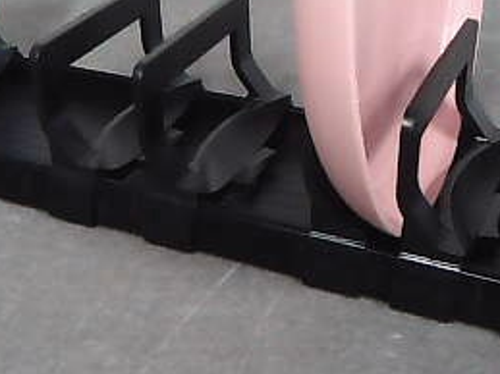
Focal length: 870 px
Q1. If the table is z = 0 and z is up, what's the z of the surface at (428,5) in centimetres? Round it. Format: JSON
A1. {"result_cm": 7}

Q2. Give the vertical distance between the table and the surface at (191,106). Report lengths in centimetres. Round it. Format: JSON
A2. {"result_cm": 2}

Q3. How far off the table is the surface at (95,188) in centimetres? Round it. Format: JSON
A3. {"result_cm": 2}

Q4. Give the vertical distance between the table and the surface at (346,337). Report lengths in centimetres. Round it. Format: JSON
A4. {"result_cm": 0}

